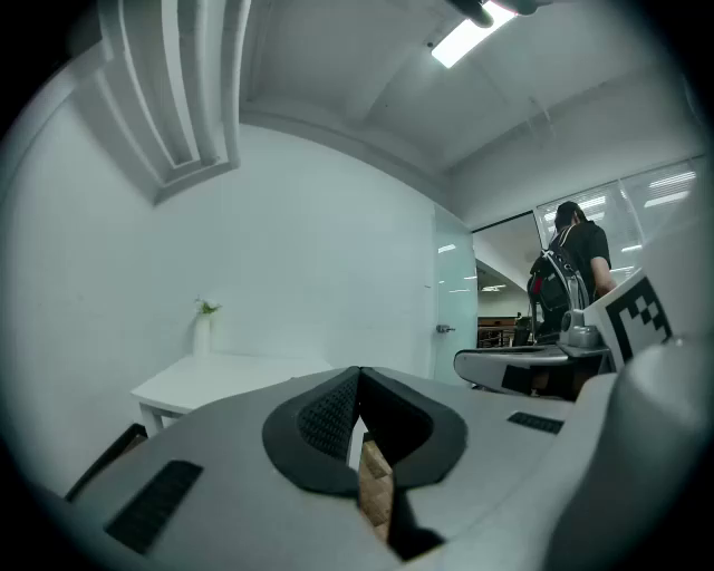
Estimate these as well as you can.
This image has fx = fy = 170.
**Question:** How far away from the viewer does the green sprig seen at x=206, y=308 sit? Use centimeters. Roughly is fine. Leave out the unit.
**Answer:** 66

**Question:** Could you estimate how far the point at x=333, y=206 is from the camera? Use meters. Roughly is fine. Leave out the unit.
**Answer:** 1.23

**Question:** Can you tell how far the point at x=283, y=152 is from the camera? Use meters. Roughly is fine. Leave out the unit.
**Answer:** 1.07

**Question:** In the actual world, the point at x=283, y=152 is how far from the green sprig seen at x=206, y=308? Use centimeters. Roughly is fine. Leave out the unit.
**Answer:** 125

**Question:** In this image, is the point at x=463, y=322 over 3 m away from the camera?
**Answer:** Nope.

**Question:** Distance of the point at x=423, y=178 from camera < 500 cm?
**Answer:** Yep.

